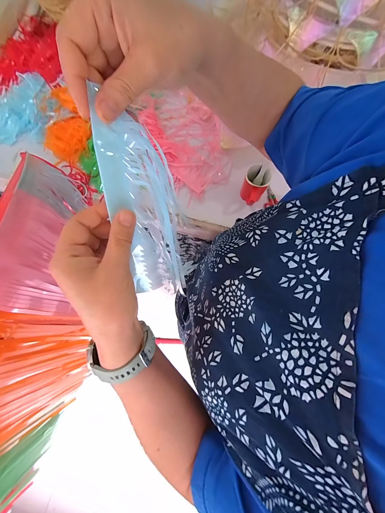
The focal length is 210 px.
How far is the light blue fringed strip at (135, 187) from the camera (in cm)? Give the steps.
Edge pixels: (98, 85), (140, 292)
Physical size ≈ 22.0 cm
Size in pixels = √((140 - 98)² + (292 - 85)²) = 211 px
Depth = focal length × physical size / size in pixels = 210 × 22.0 / 211 = 21.9 cm
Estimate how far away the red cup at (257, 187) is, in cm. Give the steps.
Edge pixels: (262, 164), (248, 205)
Physical size ≈ 12.9 cm
Size in pixels = √((262 - 248)² + (205 - 164)²) = 43 px
Depth = focal length × physical size / size in pixels = 210 × 12.9 / 43 = 63.0 cm
